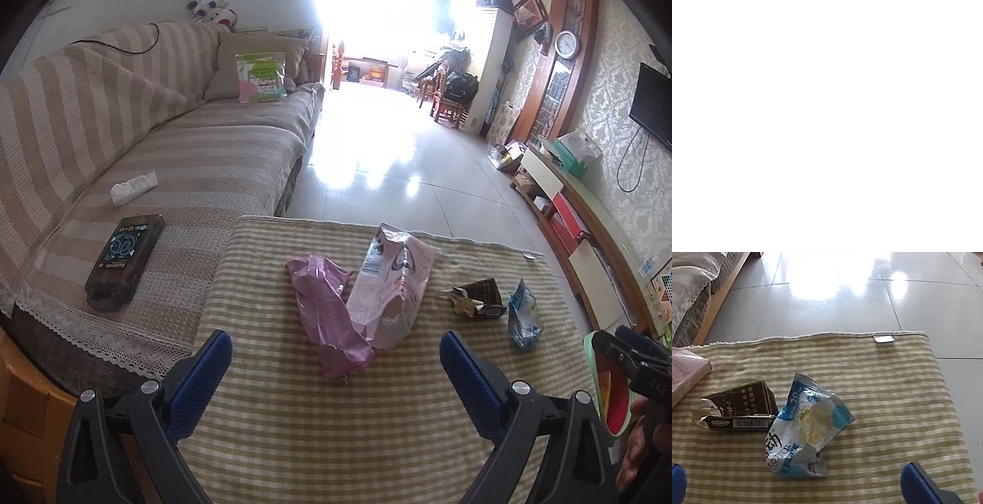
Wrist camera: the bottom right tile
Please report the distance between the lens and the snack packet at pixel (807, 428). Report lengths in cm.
approx. 21.7 centimeters
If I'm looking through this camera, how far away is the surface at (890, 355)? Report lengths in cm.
approx. 31.6 centimeters
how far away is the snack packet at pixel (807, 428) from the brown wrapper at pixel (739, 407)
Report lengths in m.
approx. 0.085 meters
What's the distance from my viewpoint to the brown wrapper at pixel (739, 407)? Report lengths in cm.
approx. 25.9 centimeters
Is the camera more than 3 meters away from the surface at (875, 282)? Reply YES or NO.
NO
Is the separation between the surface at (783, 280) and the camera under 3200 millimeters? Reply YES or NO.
YES
